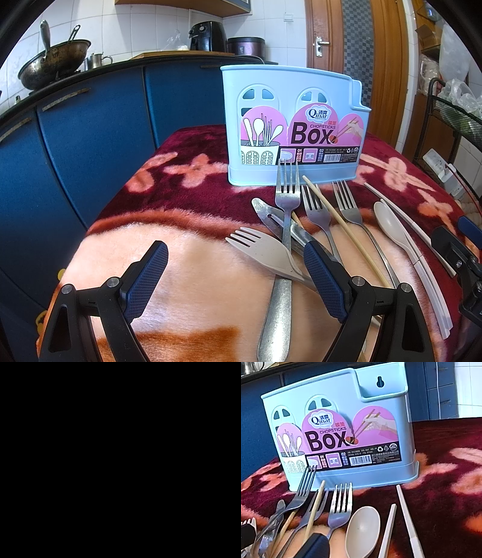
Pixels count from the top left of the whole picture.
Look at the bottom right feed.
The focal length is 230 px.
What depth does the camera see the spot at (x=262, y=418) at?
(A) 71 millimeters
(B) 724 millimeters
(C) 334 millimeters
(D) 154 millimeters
B
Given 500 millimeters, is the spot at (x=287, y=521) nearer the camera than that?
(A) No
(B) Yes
B
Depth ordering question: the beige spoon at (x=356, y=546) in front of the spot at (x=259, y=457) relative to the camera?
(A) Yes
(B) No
A
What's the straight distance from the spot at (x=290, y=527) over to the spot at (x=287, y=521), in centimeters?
1.1 centimeters
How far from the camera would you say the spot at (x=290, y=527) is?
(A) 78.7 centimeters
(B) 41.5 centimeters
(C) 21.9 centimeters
C
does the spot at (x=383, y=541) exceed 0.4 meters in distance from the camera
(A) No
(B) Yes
A
